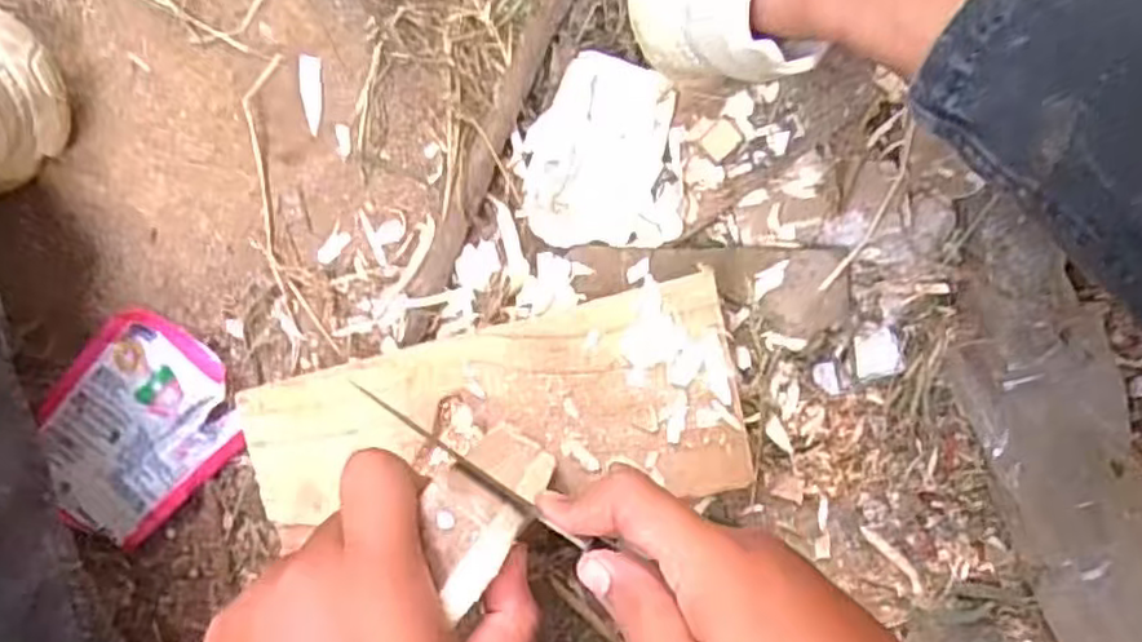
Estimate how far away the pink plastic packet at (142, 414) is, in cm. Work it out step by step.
Opposite edges: (62, 514), (220, 358)
Actual size ≈ 13.3 cm
Size in the image = sqrt((220 - 62)^2 + (514 - 358)^2) = 222 px
Focal length ≈ 870 px
Depth = focal length * actual size / size in the image = 870 * 13.3 / 222 = 52.1 cm
